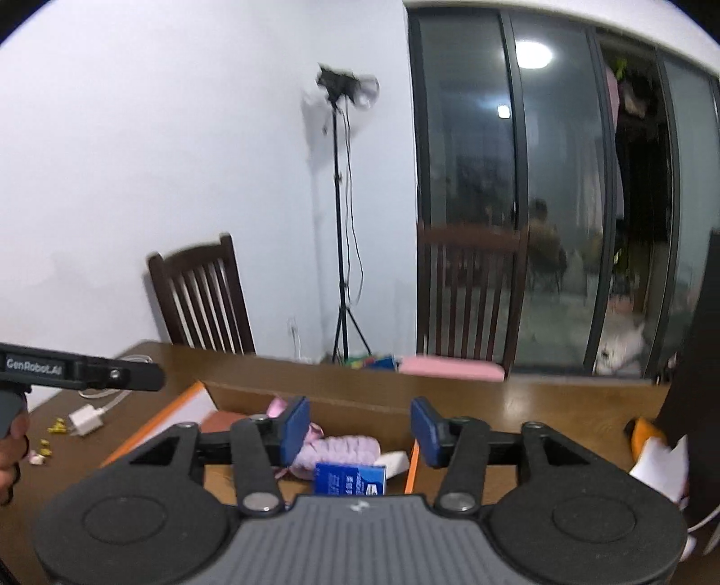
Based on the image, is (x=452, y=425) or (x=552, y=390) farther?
(x=552, y=390)

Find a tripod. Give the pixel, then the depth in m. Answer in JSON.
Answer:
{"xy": [339, 226], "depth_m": 1.653}

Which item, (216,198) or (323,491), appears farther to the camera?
(216,198)

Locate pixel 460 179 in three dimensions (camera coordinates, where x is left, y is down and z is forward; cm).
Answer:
(-55.9, -82.4, 171.1)

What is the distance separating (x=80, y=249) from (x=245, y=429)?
832mm

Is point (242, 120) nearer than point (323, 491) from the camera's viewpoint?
No

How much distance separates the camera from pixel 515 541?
44 millimetres

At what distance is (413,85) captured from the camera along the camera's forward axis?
1500 mm

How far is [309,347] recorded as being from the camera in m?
1.95

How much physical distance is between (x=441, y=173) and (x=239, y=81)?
3.894ft

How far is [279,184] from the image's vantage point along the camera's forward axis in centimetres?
147.8

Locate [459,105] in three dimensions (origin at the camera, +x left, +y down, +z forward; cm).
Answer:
(-55.5, -124.5, 154.2)

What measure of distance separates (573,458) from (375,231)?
1831 mm

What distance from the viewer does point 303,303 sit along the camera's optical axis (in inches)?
72.19

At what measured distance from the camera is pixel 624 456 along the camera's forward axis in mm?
329

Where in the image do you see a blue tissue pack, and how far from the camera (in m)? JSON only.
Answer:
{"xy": [349, 479], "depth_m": 0.311}

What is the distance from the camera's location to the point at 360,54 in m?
1.45

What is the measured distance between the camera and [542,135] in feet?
4.79

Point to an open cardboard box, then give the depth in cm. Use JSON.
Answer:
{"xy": [358, 421], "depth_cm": 40.4}
